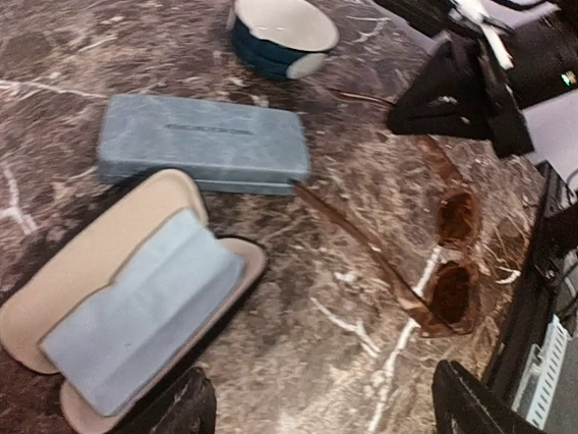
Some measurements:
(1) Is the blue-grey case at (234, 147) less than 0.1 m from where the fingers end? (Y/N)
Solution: N
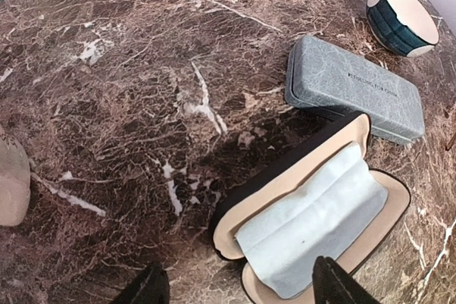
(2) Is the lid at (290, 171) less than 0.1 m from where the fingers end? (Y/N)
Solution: Y
